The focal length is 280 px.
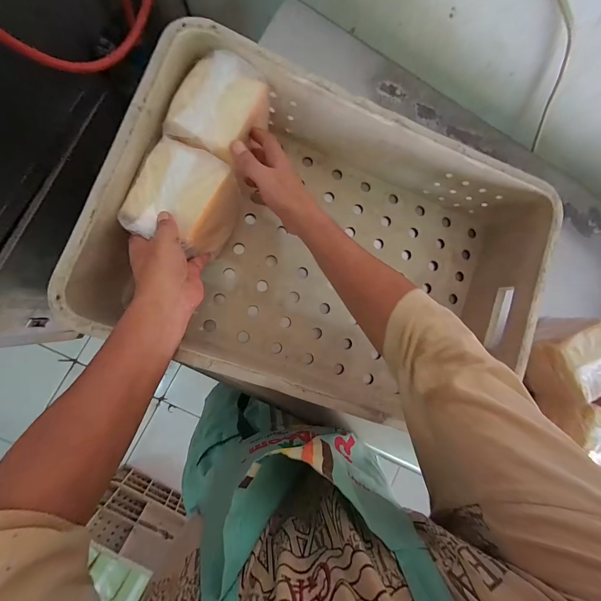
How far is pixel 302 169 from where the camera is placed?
51.2cm

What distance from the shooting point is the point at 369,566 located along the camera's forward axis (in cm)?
19.5

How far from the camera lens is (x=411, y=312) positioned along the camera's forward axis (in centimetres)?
29.0

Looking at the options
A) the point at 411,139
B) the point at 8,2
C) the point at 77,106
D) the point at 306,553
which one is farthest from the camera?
the point at 77,106

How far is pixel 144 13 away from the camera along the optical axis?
59.9cm

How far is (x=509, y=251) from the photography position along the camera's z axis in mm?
479

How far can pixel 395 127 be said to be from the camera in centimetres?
39.8

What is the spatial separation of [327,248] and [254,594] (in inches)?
12.20

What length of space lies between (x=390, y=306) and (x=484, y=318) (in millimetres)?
286

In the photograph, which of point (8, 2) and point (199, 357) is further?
point (8, 2)

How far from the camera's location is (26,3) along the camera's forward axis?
0.477m

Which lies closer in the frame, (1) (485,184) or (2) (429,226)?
(1) (485,184)

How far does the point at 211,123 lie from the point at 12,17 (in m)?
0.443

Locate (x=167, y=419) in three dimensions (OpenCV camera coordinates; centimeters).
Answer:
(-62.1, 55.3, 131.3)

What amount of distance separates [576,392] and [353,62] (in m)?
0.706

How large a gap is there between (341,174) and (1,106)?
0.653 metres

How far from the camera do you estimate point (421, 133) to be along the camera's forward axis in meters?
0.400

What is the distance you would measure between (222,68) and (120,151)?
0.173 metres

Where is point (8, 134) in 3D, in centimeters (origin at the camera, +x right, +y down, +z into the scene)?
(-58.1, -32.9, 56.0)

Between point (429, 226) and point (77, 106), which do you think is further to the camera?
point (77, 106)

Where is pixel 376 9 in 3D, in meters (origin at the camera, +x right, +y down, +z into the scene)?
(0.153, -0.585, 0.567)

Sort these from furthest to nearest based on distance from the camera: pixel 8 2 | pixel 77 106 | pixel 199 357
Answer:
pixel 77 106
pixel 8 2
pixel 199 357

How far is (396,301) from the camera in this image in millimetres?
298
